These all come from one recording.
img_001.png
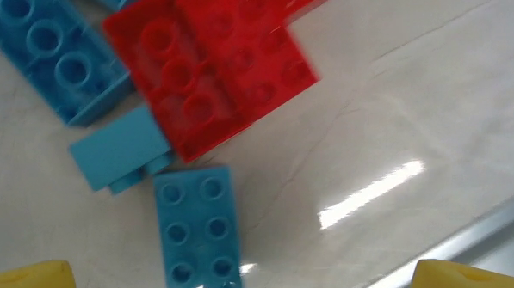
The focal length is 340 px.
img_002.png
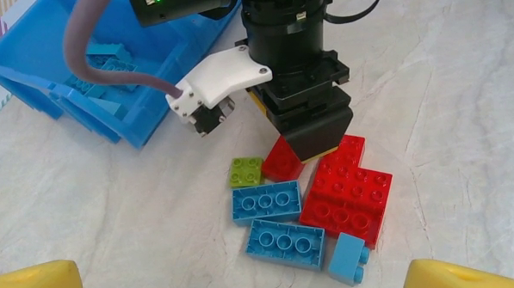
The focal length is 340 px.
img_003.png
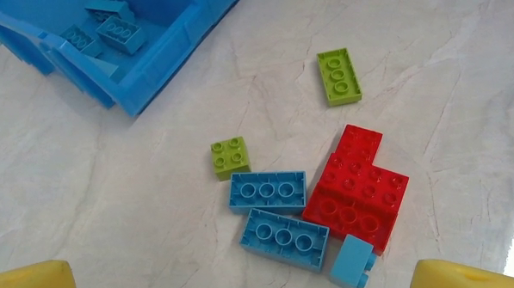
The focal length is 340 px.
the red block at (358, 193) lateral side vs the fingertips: right
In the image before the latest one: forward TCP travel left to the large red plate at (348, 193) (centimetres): 18
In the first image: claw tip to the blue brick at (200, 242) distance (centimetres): 5
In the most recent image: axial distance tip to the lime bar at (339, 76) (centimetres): 27
